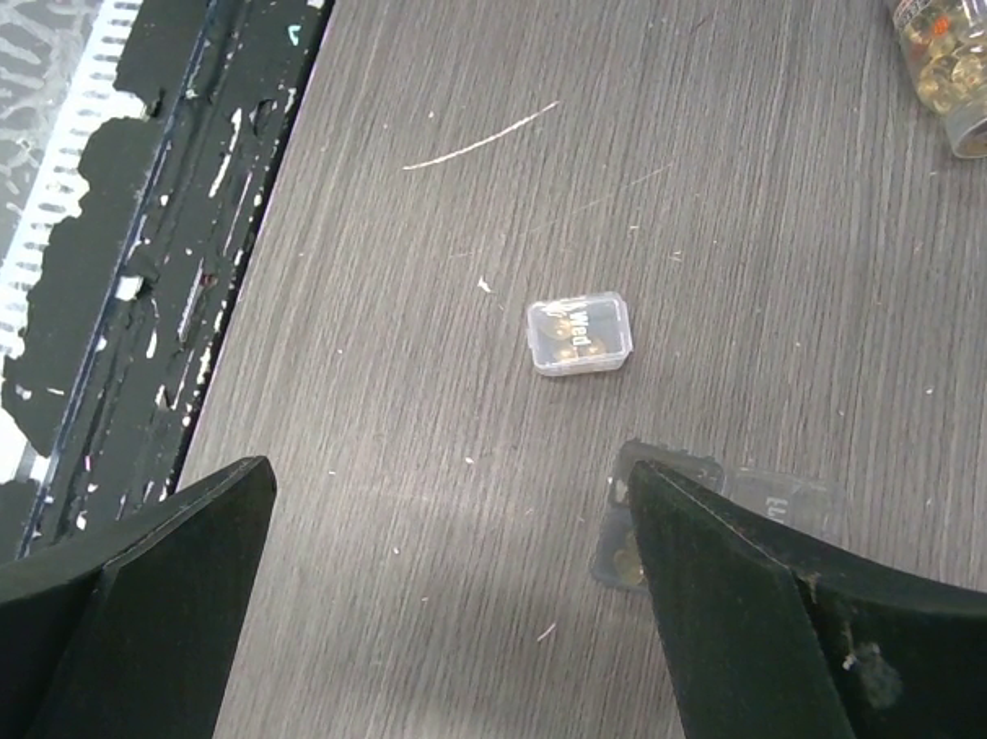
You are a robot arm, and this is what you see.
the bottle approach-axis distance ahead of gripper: 19 cm.
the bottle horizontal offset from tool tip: 19 cm right.
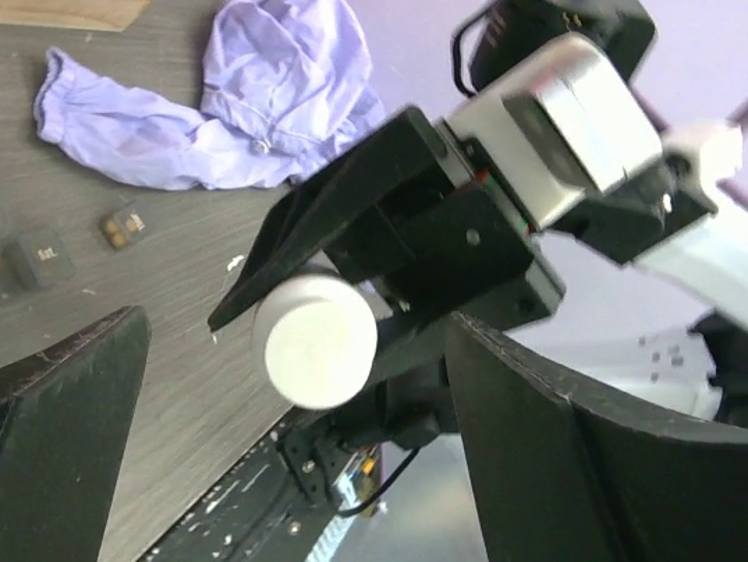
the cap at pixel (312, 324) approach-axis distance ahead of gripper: 2 cm.
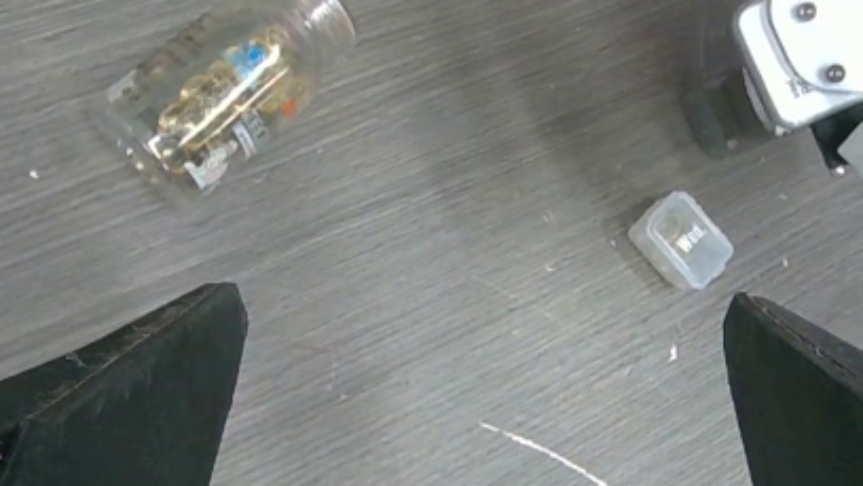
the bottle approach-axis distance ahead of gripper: 13 cm.
